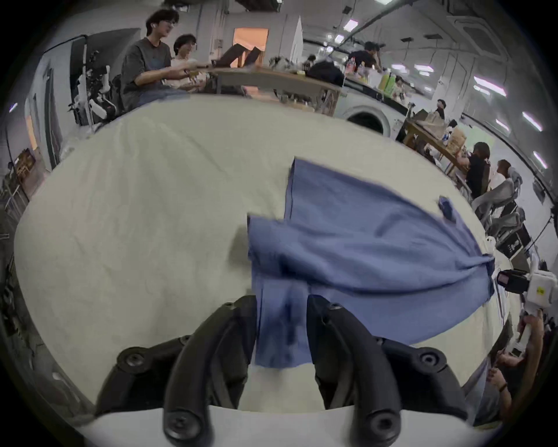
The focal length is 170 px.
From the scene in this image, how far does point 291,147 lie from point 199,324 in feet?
1.092

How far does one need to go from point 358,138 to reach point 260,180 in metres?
0.508

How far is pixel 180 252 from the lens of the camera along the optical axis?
0.143 meters

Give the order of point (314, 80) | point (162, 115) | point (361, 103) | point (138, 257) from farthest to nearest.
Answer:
1. point (361, 103)
2. point (314, 80)
3. point (162, 115)
4. point (138, 257)

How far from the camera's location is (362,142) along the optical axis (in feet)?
1.637

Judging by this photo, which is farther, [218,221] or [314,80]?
[314,80]

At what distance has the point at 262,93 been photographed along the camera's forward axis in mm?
1348

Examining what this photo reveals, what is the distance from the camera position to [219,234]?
0.165m

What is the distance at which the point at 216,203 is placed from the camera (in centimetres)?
18.9

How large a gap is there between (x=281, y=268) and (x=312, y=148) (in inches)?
11.86

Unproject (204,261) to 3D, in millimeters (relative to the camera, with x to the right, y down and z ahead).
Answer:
(-71, 35, 143)

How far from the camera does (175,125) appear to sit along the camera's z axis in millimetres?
327

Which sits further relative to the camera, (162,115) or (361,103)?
(361,103)

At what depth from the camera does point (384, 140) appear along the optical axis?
0.679 m

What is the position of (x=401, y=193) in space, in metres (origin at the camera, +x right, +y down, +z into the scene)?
(0.281, -0.070, 0.310)

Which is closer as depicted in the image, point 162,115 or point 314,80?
point 162,115

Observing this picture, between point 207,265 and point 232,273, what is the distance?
0.082 ft

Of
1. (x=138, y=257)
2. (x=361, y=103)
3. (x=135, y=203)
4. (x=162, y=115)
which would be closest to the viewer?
(x=138, y=257)

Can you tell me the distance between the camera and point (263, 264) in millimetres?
139

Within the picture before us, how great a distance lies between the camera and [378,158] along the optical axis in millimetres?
423

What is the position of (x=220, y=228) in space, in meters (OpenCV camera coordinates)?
(-0.063, 0.005, 0.169)

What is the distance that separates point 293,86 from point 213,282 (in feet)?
3.870

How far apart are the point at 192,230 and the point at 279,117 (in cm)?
50.0
